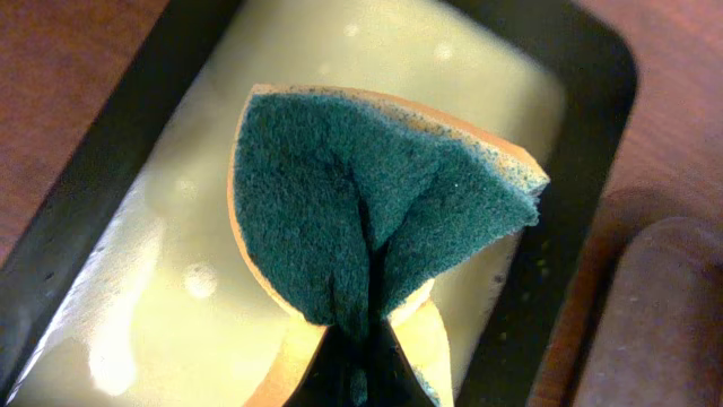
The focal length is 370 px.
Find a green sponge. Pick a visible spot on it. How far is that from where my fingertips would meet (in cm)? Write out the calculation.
Where the fingertips would meet: at (359, 334), depth ~ 9.5 cm
Green sponge: at (373, 198), depth ~ 8.6 cm
Forward = object depth - fingertip depth = 8.6 - 9.5 = -0.9 cm
Right of the fingertips ~ 0.3 cm
Down from the fingertips ~ -3.5 cm
Distance = sqrt(forward**2 + right**2 + down**2) = sqrt((-0.9)**2 + 0.3**2 + (-3.5)**2) = 3.6 cm
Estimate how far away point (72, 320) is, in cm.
14.7
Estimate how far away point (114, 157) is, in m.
0.137
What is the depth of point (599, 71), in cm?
18.2
